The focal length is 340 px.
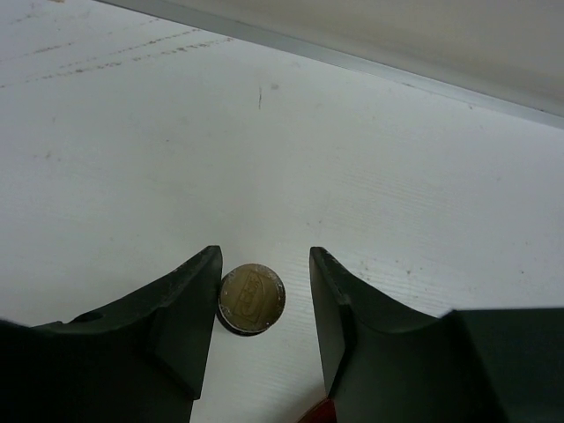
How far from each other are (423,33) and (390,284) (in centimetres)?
26.4

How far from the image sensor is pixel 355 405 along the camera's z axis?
0.073m

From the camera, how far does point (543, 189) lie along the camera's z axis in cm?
35.2

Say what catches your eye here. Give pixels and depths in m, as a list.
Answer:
- metal strip (397,75): 0.381 m

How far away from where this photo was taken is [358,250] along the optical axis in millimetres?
310

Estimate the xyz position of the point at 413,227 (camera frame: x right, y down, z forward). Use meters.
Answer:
(0.130, 0.011, 0.323)

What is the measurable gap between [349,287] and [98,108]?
31.4 cm

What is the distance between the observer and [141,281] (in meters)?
0.281

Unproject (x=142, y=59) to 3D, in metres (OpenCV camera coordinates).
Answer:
(-0.132, -0.155, 0.337)

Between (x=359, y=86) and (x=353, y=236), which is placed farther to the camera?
(x=359, y=86)

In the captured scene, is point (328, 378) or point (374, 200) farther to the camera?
point (374, 200)

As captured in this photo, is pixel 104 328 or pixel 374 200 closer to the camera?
pixel 104 328

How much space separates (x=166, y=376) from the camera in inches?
3.22

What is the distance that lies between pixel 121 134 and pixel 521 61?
1.360 ft

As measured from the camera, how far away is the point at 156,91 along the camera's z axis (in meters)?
0.329

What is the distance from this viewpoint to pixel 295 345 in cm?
28.2

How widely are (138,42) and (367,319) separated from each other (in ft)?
1.211

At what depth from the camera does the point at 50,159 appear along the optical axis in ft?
0.982
